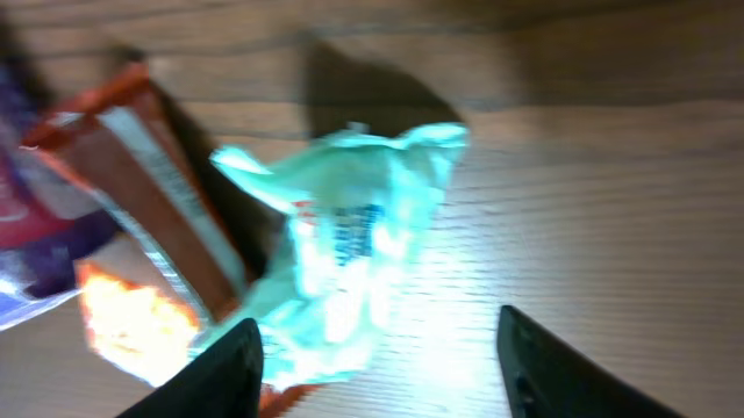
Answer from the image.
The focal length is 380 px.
**Question:** Lateral shift needed to align the end effector with the crumpled teal packet at (350, 249)?
**Answer:** left 0.6 cm

**Question:** What's the along-axis gap between the gripper tips and the crumpled teal packet at (350, 249)?
(a) 3.6 cm
(b) 1.0 cm
(c) 1.8 cm
(d) 0.5 cm
**Answer:** a

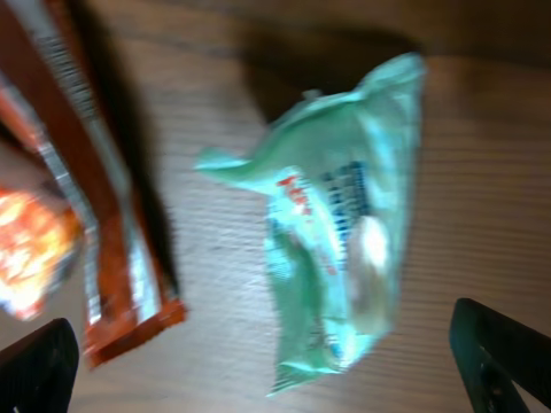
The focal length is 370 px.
**Question:** Lateral shift needed to align the end effector with the long orange-red wrapper at (84, 161)?
(a) left 5.9 cm
(b) right 5.9 cm
**Answer:** a

**Question:** What's the along-axis gap between the gripper tips and the long orange-red wrapper at (84, 161)?
(a) 5.3 cm
(b) 11.7 cm
**Answer:** a

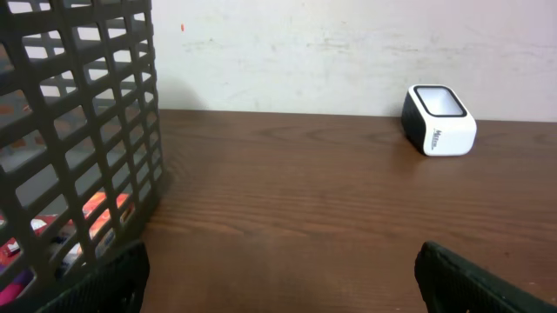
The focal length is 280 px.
**Question:** Lateral shift needed to align the end effector with the scanner at (439, 121)?
(a) left 25.2 cm
(b) right 25.2 cm
**Answer:** b

**Question:** What's the along-axis gap between the gripper tips and the scanner at (439, 121)?
(a) 35.6 cm
(b) 62.2 cm
**Answer:** a

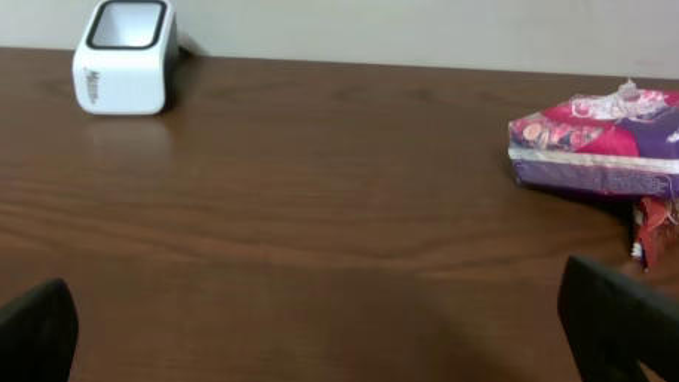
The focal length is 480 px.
**Question:** Lateral shift needed to align the end effector with the scanner at (124, 57)?
(a) left 16.8 cm
(b) right 16.8 cm
**Answer:** a

**Question:** What's the along-axis gap between the gripper tips and the scanner at (124, 57)?
(a) 36.0 cm
(b) 13.8 cm
(c) 22.3 cm
(d) 58.2 cm
**Answer:** a

